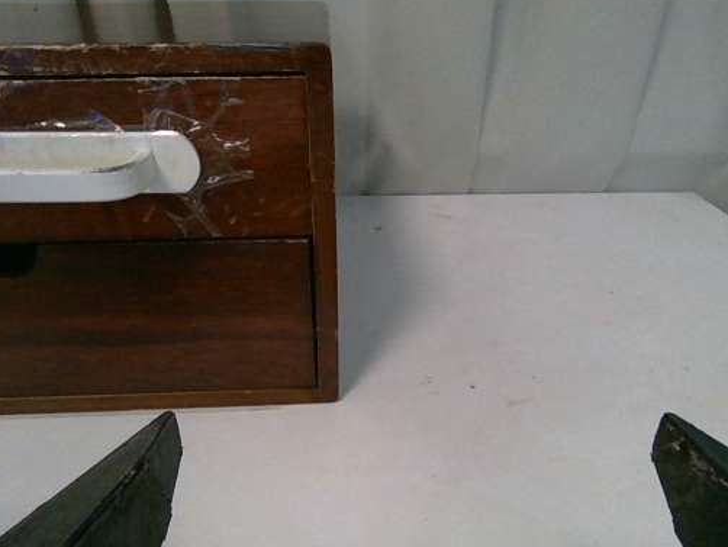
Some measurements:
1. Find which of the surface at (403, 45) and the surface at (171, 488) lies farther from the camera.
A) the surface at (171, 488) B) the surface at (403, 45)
B) the surface at (403, 45)
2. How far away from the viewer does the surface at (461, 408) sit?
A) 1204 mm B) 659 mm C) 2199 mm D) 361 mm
D) 361 mm
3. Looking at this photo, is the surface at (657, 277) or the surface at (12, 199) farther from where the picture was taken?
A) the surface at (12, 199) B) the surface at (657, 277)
B) the surface at (657, 277)
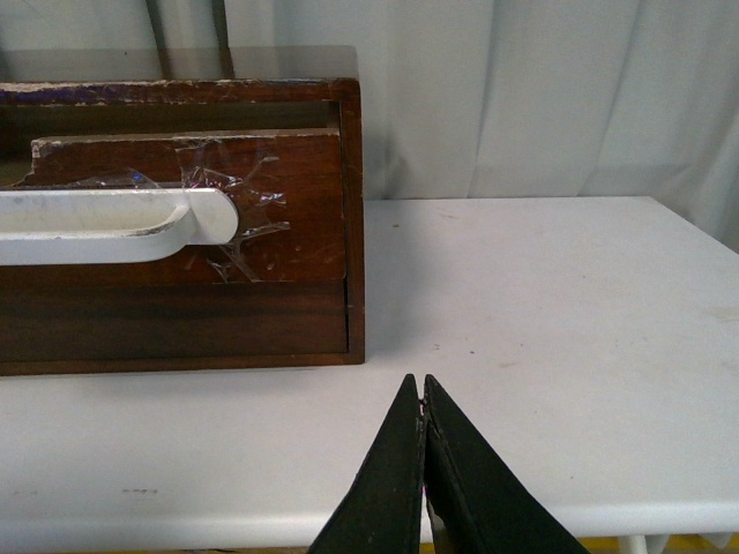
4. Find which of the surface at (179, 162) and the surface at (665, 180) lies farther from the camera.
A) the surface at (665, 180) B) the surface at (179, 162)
A) the surface at (665, 180)
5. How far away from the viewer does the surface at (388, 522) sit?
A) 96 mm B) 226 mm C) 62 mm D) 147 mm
C) 62 mm
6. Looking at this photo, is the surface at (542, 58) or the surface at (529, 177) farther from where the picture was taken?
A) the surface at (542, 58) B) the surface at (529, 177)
B) the surface at (529, 177)
